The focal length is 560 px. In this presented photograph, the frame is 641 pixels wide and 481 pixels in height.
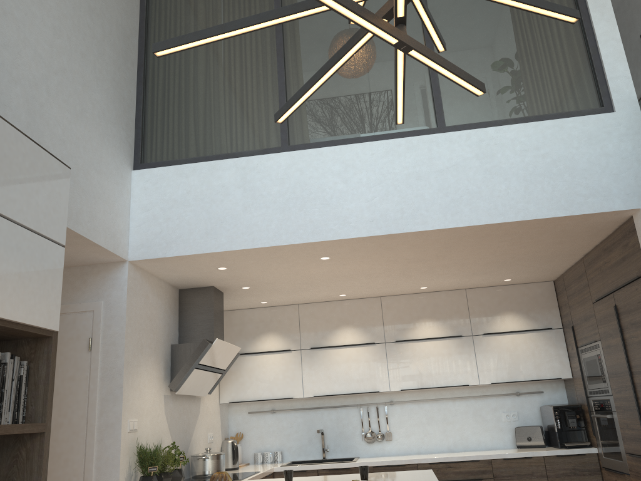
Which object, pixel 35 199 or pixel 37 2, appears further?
pixel 37 2

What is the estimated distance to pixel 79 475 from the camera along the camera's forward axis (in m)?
3.54

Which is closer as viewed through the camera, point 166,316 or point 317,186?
point 317,186

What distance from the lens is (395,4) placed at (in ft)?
3.64

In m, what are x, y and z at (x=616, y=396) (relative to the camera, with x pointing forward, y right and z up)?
(4.25, 2.27, -1.20)

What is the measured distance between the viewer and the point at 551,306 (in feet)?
17.9

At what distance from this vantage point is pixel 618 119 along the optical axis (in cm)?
375

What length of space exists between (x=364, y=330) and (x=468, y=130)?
2503mm

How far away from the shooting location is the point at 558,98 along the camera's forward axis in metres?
3.90

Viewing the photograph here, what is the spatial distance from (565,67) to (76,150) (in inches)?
132

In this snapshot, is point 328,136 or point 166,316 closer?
point 328,136

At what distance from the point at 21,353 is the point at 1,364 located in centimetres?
17

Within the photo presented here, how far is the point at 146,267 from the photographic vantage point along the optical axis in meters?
4.10

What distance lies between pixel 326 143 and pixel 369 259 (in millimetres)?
961

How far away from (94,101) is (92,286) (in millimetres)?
1267

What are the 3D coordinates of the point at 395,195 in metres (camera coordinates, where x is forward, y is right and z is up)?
(3.81, 0.51, 0.31)

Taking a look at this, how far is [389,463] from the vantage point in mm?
4979

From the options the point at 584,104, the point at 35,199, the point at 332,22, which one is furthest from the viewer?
the point at 332,22

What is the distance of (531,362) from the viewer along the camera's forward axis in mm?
5337

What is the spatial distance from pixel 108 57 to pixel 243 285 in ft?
6.85

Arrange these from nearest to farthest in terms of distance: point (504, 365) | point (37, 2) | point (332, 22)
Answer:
point (37, 2) < point (332, 22) < point (504, 365)

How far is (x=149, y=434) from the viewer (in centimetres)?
398

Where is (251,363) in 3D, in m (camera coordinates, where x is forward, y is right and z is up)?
(5.69, -0.70, -1.26)
